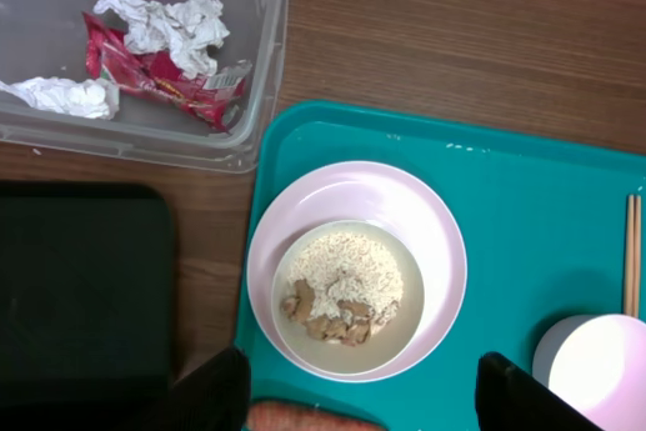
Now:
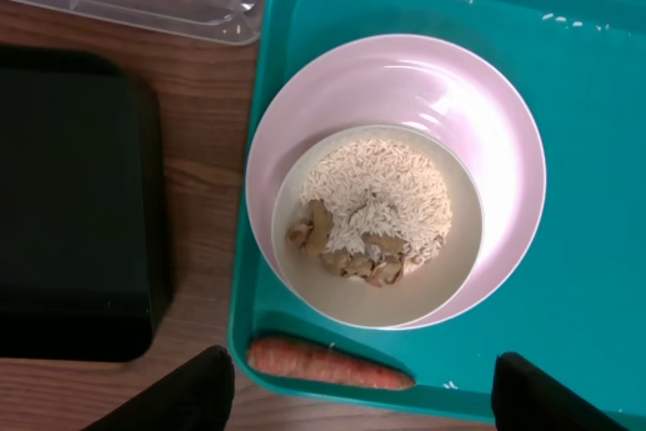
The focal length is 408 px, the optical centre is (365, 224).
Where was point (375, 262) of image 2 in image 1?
[348, 325]
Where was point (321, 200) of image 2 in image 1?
[305, 279]
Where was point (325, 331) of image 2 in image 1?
[310, 394]
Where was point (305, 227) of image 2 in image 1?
[294, 300]
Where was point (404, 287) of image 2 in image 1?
[371, 345]
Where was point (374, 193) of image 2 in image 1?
[343, 270]
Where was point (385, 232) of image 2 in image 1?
[354, 299]
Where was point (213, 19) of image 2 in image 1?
[220, 157]
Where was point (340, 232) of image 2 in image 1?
[321, 302]
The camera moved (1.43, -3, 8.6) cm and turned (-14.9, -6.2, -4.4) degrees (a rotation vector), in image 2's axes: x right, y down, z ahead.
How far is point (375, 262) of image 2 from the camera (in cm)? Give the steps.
Match in image 1: (348, 325)
Lens distortion: small
With the camera's turn undone = (348, 325) rotated by (14.9, 6.2, 4.4) degrees = (389, 217)
Parallax in y = 217 − 262 = -45 px
Pixels from centre = 217 − 224 = -7 px
Depth = (focal length × move down − pixels from centre × move ahead) ÷ parallax = (408 × (-3) − (-7) × 8.6) ÷ (-45) = (-1224 − (-60.2)) ÷ (-45) = -1163.8 ÷ (-45) = 25.9 cm
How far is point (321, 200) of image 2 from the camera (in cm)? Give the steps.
Match in image 1: (305, 279)
Lens distortion: small
With the camera's turn undone = (305, 279) rotated by (14.9, 6.2, 4.4) degrees = (350, 169)
Parallax in y = 169 − 200 = -31 px
Pixels from centre = 169 − 224 = -55 px
Depth = (focal length × move down − pixels from centre × move ahead) ÷ parallax = (408 × (-3) − (-55) × 8.6) ÷ (-31) = (-1224 − (-473)) ÷ (-31) = -751 ÷ (-31) = 24.2 cm
